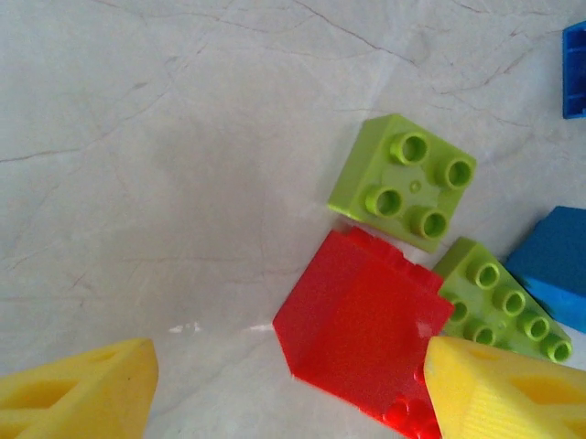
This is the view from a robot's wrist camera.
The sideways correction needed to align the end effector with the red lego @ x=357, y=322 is 1.8 centimeters right.
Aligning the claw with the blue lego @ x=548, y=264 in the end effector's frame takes 8.7 centimeters right and 0.6 centimeters up.
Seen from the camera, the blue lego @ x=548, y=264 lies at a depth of 12.0 centimeters.
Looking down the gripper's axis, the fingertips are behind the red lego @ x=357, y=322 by 0.7 centimeters.
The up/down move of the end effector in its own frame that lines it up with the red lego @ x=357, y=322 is 0.5 centimeters up.
